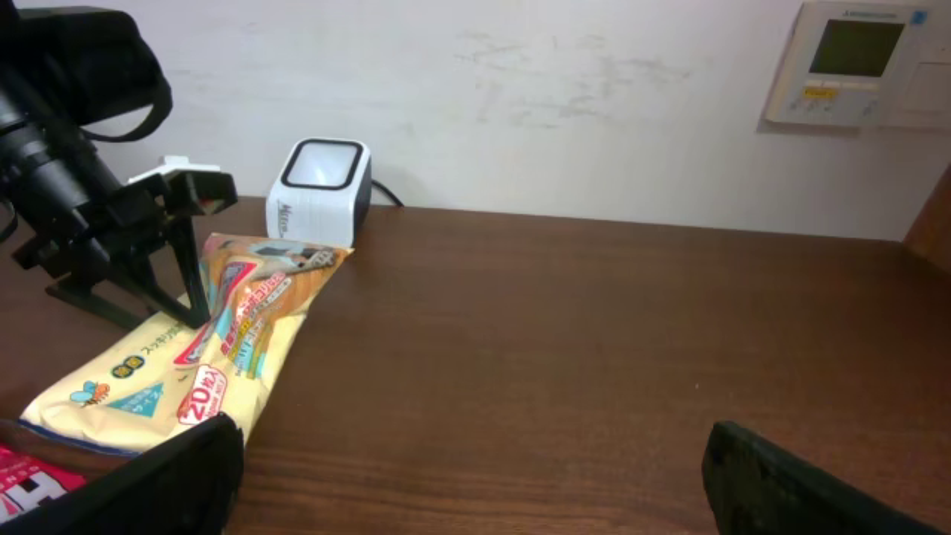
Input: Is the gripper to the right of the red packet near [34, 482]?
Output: yes
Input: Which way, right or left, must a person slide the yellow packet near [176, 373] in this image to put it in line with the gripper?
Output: right
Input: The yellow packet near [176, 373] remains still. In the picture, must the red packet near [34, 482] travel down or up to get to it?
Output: up
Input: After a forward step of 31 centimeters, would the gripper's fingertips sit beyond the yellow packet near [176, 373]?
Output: yes
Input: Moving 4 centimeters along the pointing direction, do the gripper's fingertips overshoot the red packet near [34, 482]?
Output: no
